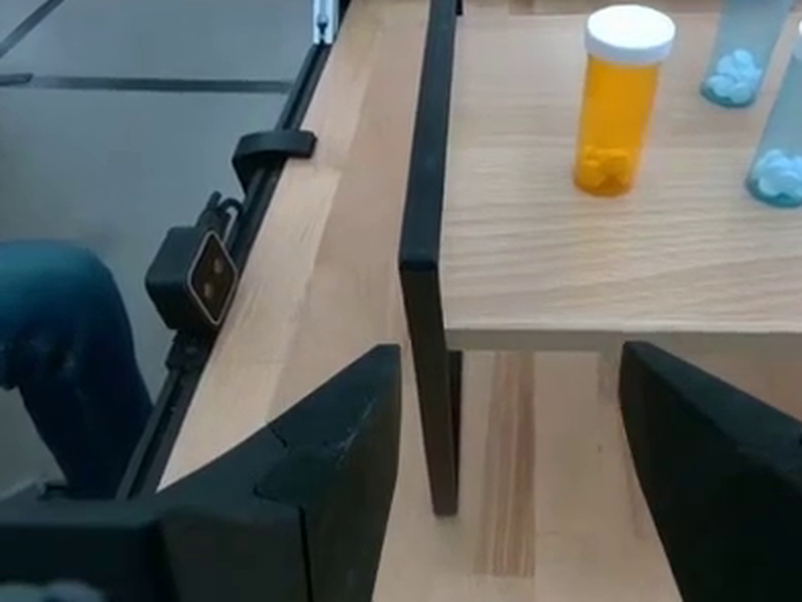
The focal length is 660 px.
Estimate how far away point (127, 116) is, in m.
1.93
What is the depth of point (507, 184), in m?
0.24
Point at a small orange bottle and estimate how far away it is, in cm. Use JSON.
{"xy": [632, 29], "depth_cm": 20.0}
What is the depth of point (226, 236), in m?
0.42
